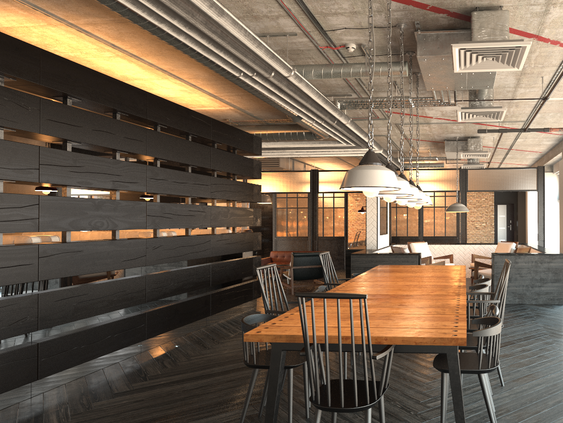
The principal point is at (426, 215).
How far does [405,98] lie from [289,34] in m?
1.83

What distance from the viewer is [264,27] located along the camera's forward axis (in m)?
4.08

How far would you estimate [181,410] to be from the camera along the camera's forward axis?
10.9ft

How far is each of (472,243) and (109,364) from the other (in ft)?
25.8

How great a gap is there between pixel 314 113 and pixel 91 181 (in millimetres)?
2573

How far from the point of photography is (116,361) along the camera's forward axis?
4.46 meters

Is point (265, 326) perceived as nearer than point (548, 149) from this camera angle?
Yes

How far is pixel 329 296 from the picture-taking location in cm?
216

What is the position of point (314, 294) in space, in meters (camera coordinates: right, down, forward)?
(-0.53, 0.37, 2.17)

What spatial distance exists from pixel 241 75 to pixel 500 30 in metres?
2.40

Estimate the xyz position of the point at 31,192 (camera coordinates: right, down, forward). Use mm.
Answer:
(-5433, -324, 6282)

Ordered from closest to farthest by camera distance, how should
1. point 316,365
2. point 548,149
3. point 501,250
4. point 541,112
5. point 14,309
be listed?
point 316,365
point 14,309
point 541,112
point 501,250
point 548,149

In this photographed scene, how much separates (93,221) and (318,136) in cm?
383

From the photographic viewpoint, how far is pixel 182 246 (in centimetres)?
542

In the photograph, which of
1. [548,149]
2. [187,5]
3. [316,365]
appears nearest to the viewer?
[316,365]

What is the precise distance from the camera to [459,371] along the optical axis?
8.22 feet

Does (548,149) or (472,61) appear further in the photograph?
(548,149)

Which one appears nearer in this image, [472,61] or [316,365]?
[316,365]

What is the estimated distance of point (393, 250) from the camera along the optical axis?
8.59 meters

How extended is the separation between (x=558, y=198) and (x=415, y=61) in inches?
330

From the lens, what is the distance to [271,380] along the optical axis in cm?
260

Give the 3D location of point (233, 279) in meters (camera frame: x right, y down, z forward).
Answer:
(-2.78, 0.92, 6.62)

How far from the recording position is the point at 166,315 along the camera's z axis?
5.12m
